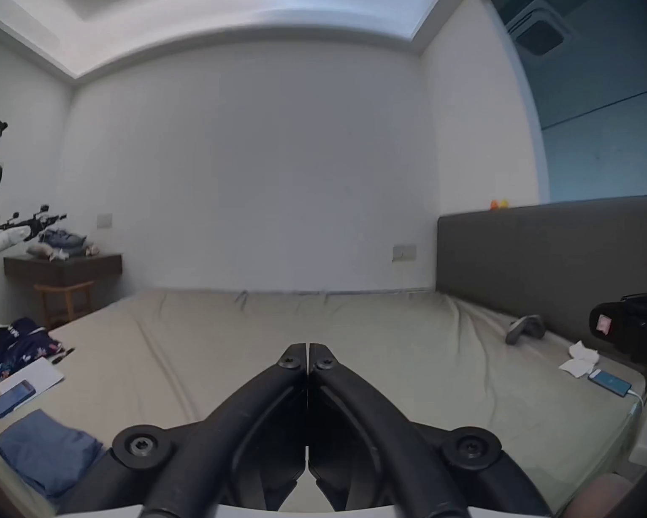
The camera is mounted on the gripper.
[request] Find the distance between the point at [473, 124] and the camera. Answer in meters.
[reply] about 1.086 m
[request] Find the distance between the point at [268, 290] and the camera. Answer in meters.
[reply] about 1.486 m
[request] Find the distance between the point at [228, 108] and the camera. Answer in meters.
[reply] about 1.314 m
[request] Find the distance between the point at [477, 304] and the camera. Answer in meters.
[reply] about 1.134 m
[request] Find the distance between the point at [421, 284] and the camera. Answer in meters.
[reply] about 1.610 m
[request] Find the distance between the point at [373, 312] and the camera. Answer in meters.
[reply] about 1.153 m
